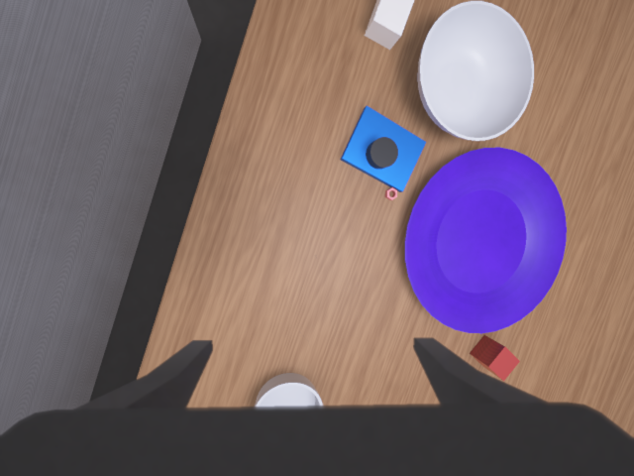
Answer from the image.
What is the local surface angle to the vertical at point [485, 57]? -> 51°
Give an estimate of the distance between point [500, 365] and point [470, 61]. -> 0.386 m
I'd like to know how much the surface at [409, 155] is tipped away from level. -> 0°
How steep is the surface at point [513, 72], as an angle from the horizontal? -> 57°
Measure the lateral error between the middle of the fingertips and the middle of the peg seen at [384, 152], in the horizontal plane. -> 0.164 m
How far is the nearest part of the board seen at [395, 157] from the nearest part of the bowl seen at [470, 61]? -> 0.021 m
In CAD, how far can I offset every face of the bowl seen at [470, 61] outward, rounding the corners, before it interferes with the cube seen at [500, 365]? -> 0.261 m
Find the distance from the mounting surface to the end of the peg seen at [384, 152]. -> 0.015 m
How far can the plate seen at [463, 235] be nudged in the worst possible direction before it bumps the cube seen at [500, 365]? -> 0.013 m
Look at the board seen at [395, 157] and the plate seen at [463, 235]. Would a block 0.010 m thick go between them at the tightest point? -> Yes
